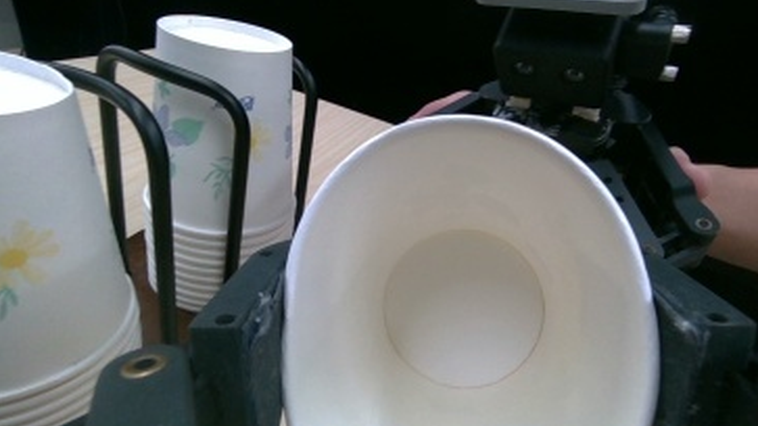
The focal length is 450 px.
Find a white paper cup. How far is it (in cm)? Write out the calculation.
Location: (46, 289)
Edges: (48, 67), (48, 376)
Size in pixels = 376 - 67 = 309 px
Real size: about 9.0 cm
Depth = focal length * real size / size in pixels = 450 * 9.0 / 309 = 13.1 cm
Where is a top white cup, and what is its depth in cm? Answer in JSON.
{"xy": [230, 51], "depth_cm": 17.5}
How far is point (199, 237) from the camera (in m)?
0.205
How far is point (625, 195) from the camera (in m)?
0.163
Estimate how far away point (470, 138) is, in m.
0.082
